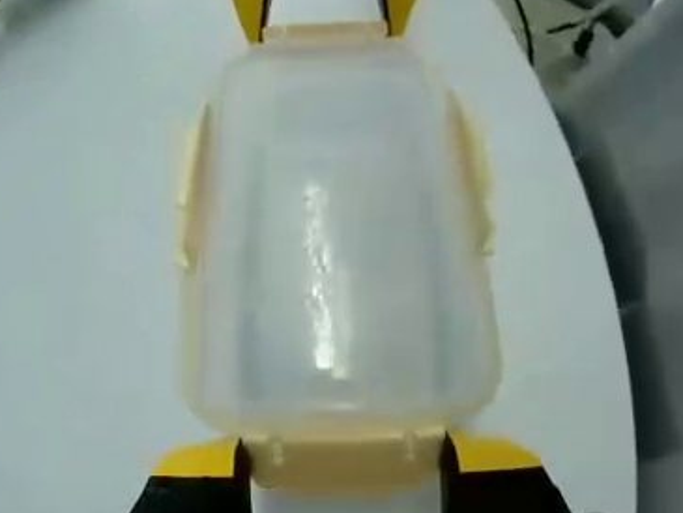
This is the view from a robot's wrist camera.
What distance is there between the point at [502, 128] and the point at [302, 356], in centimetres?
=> 20.4 centimetres
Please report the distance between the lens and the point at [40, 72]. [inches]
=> 12.1 inches
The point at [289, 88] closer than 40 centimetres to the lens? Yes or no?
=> yes
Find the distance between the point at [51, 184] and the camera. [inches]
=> 9.8 inches
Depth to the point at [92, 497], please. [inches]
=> 6.6 inches
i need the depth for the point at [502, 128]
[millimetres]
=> 254 millimetres
